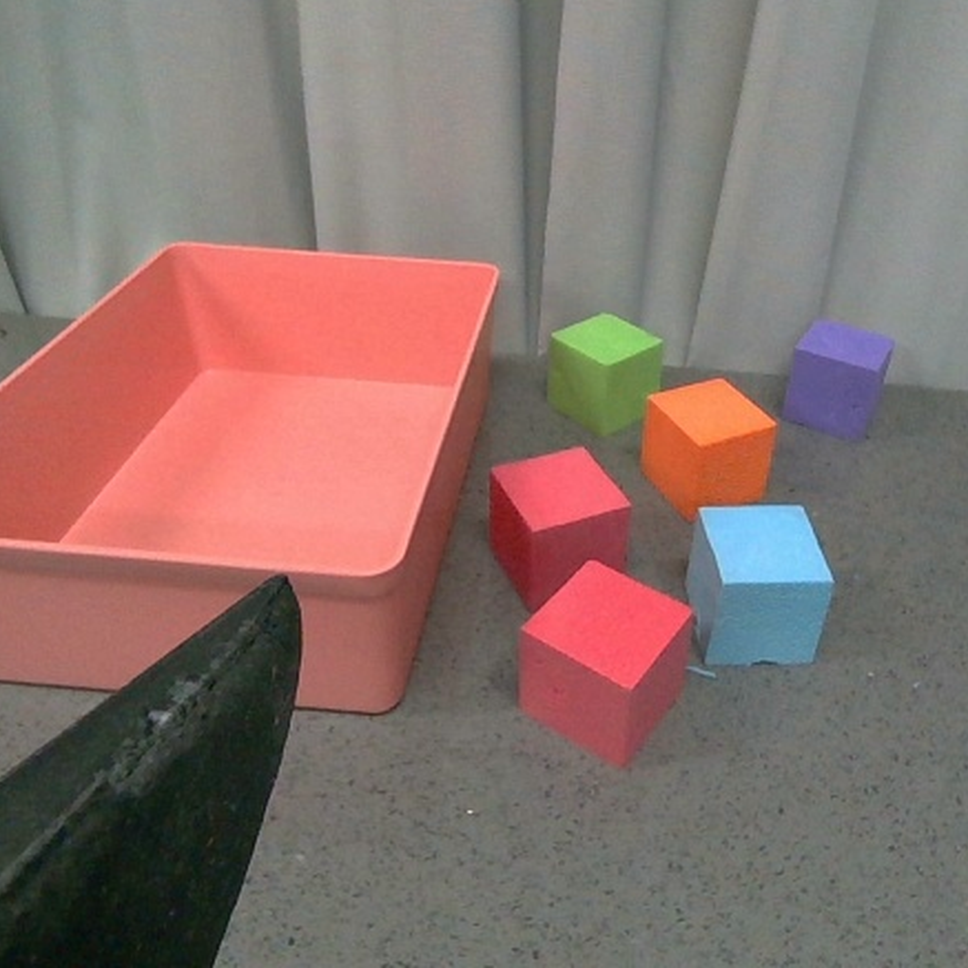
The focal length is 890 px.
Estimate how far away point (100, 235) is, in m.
0.73
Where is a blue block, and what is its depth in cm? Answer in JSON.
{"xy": [760, 583], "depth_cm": 43.2}
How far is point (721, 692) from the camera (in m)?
0.45
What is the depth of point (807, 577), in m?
0.44
